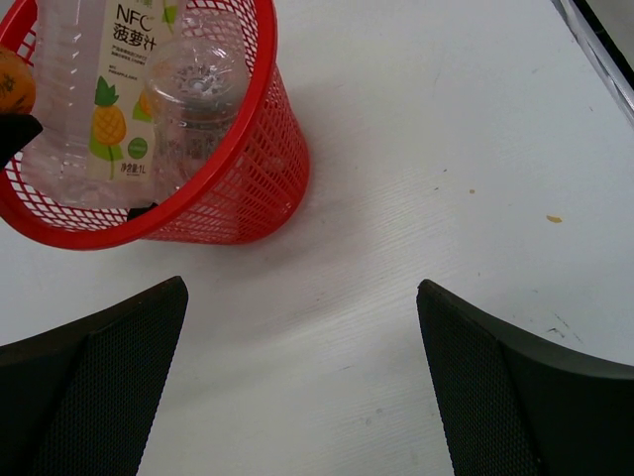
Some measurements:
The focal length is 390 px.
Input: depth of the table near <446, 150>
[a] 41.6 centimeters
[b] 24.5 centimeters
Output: a
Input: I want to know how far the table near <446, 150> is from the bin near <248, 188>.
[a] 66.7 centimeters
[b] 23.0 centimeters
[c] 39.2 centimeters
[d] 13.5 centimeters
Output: b
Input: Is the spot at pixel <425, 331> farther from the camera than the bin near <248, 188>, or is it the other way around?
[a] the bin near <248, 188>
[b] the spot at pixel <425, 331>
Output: a
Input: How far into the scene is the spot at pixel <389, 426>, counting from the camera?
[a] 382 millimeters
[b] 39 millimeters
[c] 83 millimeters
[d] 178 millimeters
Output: a
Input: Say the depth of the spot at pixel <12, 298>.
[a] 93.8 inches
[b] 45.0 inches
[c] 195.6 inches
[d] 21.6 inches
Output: d
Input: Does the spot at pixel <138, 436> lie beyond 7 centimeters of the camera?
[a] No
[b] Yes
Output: b
